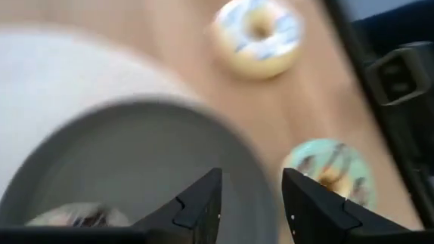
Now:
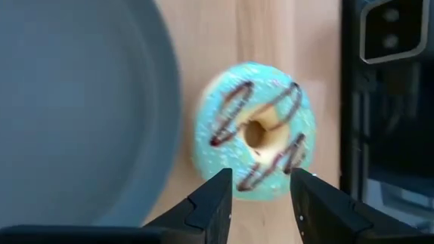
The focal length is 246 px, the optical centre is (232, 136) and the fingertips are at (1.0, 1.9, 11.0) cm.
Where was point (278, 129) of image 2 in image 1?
[341, 179]
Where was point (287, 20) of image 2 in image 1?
[316, 99]
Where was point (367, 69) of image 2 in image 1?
[394, 110]
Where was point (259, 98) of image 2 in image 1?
[319, 164]
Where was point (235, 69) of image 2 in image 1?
[294, 150]
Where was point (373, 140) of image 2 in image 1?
[427, 158]
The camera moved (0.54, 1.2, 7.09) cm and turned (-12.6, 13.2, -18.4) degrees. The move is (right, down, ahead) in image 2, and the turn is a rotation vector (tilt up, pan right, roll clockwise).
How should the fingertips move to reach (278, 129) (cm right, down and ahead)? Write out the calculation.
In image 1: (341, 179)
Lens distortion: small
With the camera's turn undone = (341, 179) rotated by (12.6, -13.2, 18.4) degrees = (269, 145)
Shift in y = 145 - 129 = 16 px
Pixels from centre = 145 - 136 = 9 px
Depth = (focal length * move down - pixels from centre * move ahead) / shift = (246 * 1.2 - 9 * 7.09) / 16 = (295.2 - 63.81) / 16 = 231.39 / 16 = 14.5 cm
Right of the camera = (x - centre x) * depth / focal length = (278 - 232) * 14.5 / 246 = 2.7 cm
Down from the camera = (y - centre y) * depth / focal length = (129 - 136) * 14.5 / 246 = -0.4 cm
From the fingertips = (right, down, depth) - fingertips = (2.7, -0.4, 14.5) - (1.0, 1.9, 11.0) = (1.7, -2.3, 3.5) cm
Between the fingers? no
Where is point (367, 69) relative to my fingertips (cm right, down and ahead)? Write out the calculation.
In image 1: (394, 110)
Lens distortion: small
With the camera's turn undone = (394, 110) rotated by (12.6, -13.2, 18.4) degrees = (334, 101)
Shift in x = 334 - 367 = -33 px
Pixels from centre = 334 - 232 = 102 px
Depth = (focal length * move right - pixels from centre * move ahead) / shift = (246 * 0.54 - 102 * 7.09) / (-33) = (132.84 - 723.18) / (-33) = -590.34 / (-33) = 17.9 cm
Right of the camera: about 10.0 cm
Down from the camera: about -4.9 cm
From the fingertips = (right, down, depth) - fingertips = (10.0, -4.9, 17.9) - (1.0, 1.9, 11.0) = (9.0, -6.8, 6.9) cm
Between the fingers? no
